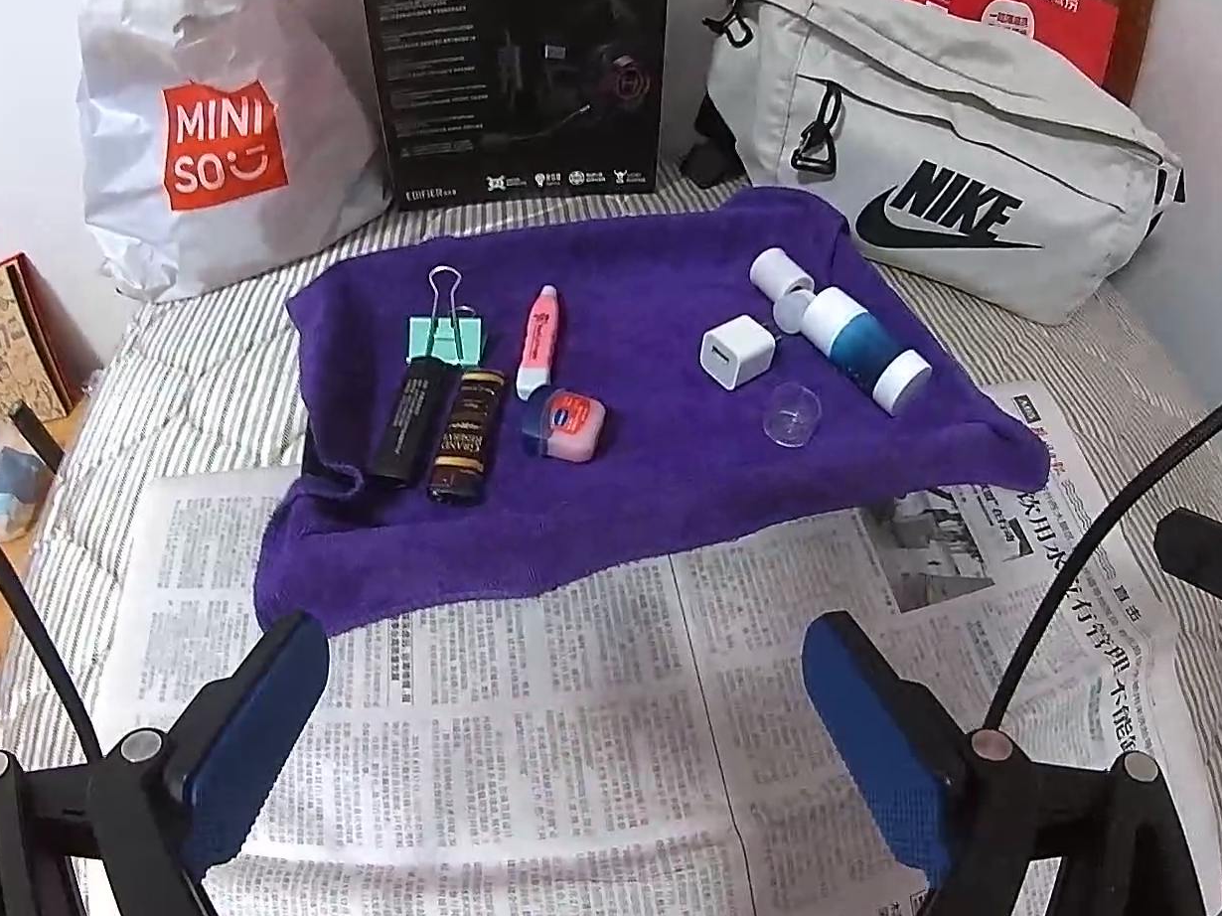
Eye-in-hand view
grip width for the white charger cube - 40 millimeters.
line length the green binder clip seen at [449, 334] to the newspaper seen at [536, 751] - 219 millimeters.
depth of the newspaper - 208 millimeters.
